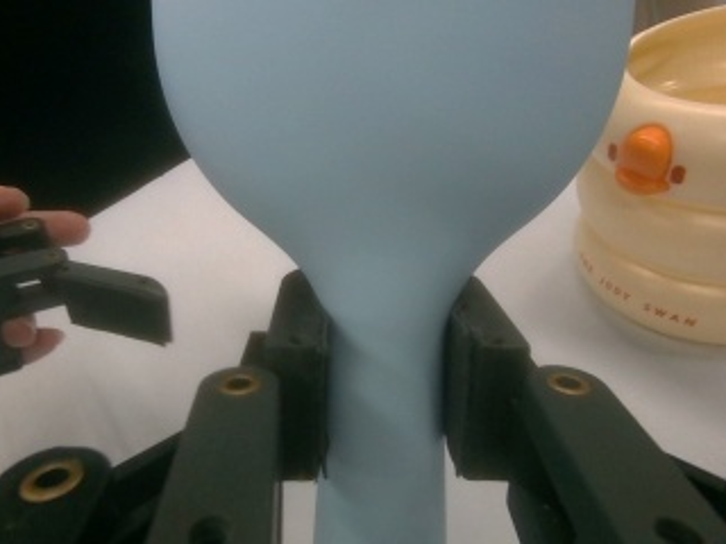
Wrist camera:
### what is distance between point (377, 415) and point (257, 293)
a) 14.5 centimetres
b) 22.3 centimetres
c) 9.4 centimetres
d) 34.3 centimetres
b

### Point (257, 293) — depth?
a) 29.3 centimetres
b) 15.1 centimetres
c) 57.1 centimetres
a

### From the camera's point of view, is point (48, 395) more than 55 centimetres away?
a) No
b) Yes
a

